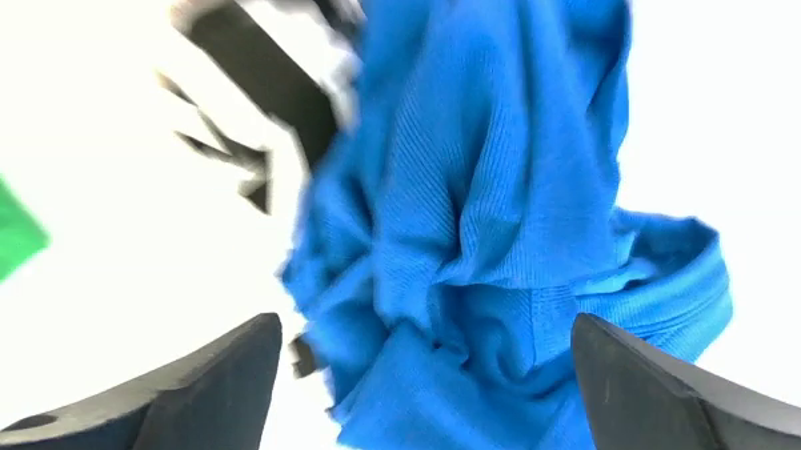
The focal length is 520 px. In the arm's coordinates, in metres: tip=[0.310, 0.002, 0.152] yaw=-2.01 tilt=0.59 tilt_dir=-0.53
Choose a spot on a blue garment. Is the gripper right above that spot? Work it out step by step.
Blue garment: at (463, 229)
Spot straight below the gripper: (419, 275)
Error right in the picture ≈ 0.017 m
Error up in the picture ≈ 0.017 m
Picture right, in the arm's axes = (cos(yaw), sin(yaw)) = (cos(-2.01), sin(-2.01)) = (-0.425, -0.905)
Picture up, in the arm's axes = (-sin(yaw), cos(yaw)) = (0.905, -0.425)
Move = error right × picture right + error up × picture up = 0.017 × (-0.425, -0.905) + 0.017 × (0.905, -0.425) = (0.008, -0.023) m
New position = tip + move = (0.310, 0.002) + (0.008, -0.023) = (0.318, -0.021) m
Distance to move = √(0.008² + (-0.023)²) = 0.024 m
Lined up (within 0.02 m)? 0.024 ≥ 0.02, so no
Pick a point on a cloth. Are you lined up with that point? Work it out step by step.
Cloth: at (21, 236)
Spot straight below the gripper: (419, 275)
Error right in the picture ≈ -0.215 m
Error up in the picture ≈ -0.004 m
Picture right, in the arm's axes = (cos(yaw), sin(yaw)) = (cos(-2.01), sin(-2.01)) = (-0.425, -0.905)
Picture up, in the arm's axes = (-sin(yaw), cos(yaw)) = (0.905, -0.425)
Move = error right × picture right + error up × picture up = -0.215 × (-0.425, -0.905) + (-0.004) × (0.905, -0.425) = (0.088, 0.196) m
New position = tip + move = (0.310, 0.002) + (0.088, 0.196) = (0.398, 0.198) m
Distance to move = √(0.088² + 0.196²) = 0.215 m
Lined up (within 0.02 m)? 0.215 ≥ 0.02, so no
